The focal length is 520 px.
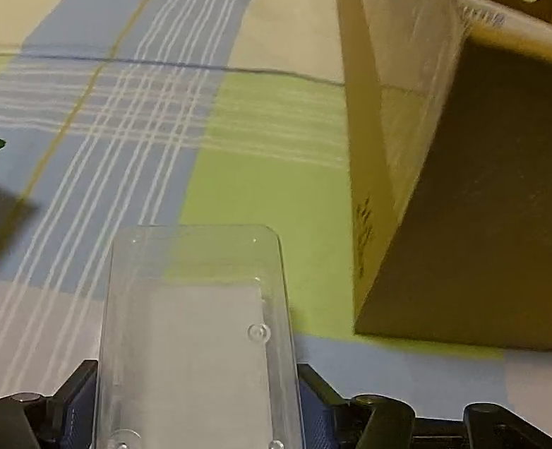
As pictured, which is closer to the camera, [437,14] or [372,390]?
[437,14]

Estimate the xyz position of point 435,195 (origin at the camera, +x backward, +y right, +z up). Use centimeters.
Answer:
(-14.5, 4.5, 0.8)

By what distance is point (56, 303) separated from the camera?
0.648 ft

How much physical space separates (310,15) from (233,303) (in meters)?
0.291

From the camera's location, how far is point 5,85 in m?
0.290

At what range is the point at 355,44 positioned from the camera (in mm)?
272

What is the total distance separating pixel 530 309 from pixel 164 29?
0.936ft

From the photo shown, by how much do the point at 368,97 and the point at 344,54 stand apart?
0.109 meters

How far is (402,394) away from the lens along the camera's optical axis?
19.0cm

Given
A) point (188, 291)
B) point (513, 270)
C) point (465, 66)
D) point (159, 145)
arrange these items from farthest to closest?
1. point (159, 145)
2. point (513, 270)
3. point (188, 291)
4. point (465, 66)

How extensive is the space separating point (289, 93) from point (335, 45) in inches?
2.75

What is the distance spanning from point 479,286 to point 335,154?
120mm

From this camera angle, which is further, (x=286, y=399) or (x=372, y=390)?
(x=372, y=390)

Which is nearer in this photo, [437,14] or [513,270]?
[437,14]

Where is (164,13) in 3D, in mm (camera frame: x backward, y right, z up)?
(-354, -76, 153)

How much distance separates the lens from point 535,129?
124 mm

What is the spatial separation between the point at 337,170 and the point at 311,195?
0.024 metres

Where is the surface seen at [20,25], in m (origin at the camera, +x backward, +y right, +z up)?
(-0.338, -0.183, 0.151)

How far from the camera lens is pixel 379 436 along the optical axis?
8.4 cm

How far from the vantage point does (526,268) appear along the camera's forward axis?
165 millimetres

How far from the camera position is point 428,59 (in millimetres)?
134

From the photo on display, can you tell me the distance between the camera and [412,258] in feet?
0.547

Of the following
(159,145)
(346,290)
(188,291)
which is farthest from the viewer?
(159,145)
